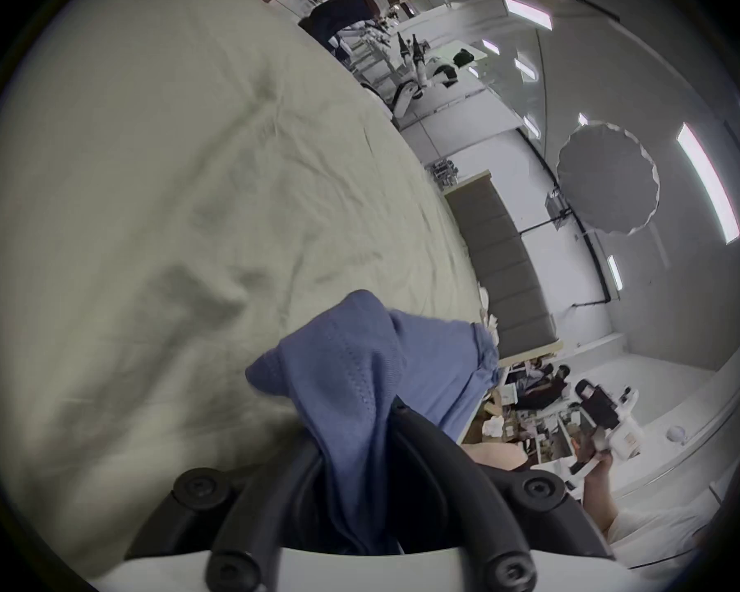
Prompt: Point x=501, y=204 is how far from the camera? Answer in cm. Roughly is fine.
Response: Depth: 124 centimeters.

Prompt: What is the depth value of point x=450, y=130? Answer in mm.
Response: Maybe 2564 millimeters.

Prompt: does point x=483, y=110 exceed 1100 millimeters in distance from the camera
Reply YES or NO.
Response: YES.

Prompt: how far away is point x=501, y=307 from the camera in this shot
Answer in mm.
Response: The camera is 1171 millimeters from point x=501, y=307.

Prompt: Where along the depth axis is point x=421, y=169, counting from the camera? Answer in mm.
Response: I'd say 998 millimeters.

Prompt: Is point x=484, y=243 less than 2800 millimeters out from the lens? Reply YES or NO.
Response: YES.

